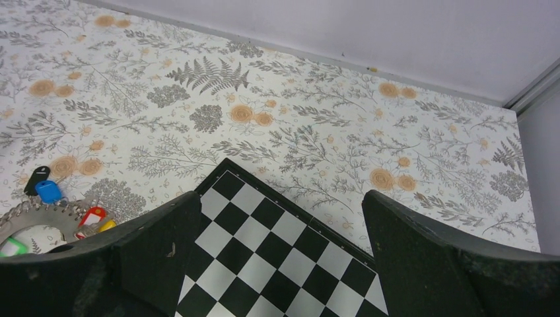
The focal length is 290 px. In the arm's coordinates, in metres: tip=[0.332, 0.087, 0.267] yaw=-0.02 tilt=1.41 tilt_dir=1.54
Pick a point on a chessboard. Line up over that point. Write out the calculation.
Chessboard: pixel (275, 267)
Where the gripper would land: (271, 275)
Gap right in the picture ≈ 0.004 m
Gap up in the picture ≈ 0.010 m
Picture right, in the arm's axes = (cos(yaw), sin(yaw)) = (cos(-0.02), sin(-0.02)) = (1.000, -0.020)
Picture up, in the arm's axes = (-sin(yaw), cos(yaw)) = (0.020, 1.000)
Move = gap right * picture right + gap up * picture up = 0.004 * (1.000, -0.020) + 0.010 * (0.020, 1.000) = (0.004, 0.010) m
Goal = tip + move = (0.332, 0.087) + (0.004, 0.010) = (0.336, 0.097) m
Length of the move = sqrt(0.004^2 + 0.010^2) = 0.011 m
Already lined up (within 0.02 m)? 0.011 < 0.02, so yes
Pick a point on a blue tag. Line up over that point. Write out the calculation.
Blue tag: pixel (47, 189)
Where the gripper would land: (271, 275)
Gap right in the picture ≈ -0.318 m
Gap up in the picture ≈ 0.111 m
Picture right, in the arm's axes = (cos(yaw), sin(yaw)) = (cos(-0.02), sin(-0.02)) = (1.000, -0.020)
Picture up, in the arm's axes = (-sin(yaw), cos(yaw)) = (0.020, 1.000)
Move = gap right * picture right + gap up * picture up = -0.318 * (1.000, -0.020) + 0.111 * (0.020, 1.000) = (-0.316, 0.117) m
Goal = tip + move = (0.332, 0.087) + (-0.316, 0.117) = (0.016, 0.204) m
Length of the move = sqrt((-0.316)^2 + 0.117^2) = 0.337 m
Already lined up (within 0.02 m)? 0.337 >= 0.02, so no
